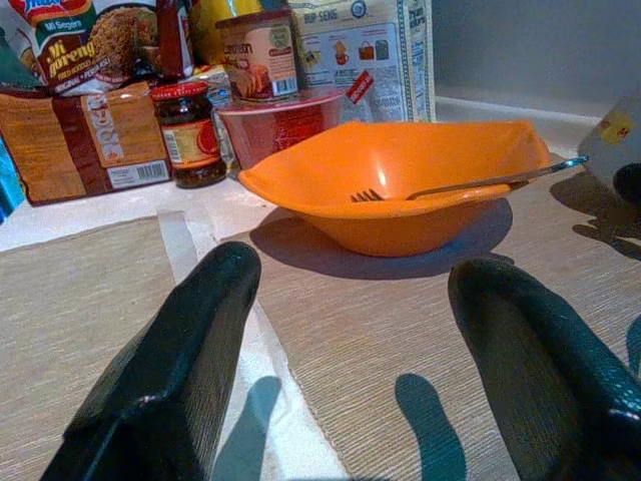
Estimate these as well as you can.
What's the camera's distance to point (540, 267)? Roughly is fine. Roughly 235 millimeters.
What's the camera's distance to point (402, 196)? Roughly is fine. Roughly 332 millimeters.
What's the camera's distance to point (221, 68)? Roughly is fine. Roughly 466 millimeters.
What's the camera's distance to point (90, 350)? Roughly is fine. Roughly 216 millimeters.
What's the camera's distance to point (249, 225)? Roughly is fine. Roughly 341 millimeters.
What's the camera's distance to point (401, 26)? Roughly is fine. Roughly 412 millimeters.
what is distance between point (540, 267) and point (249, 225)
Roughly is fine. Roughly 218 millimeters.
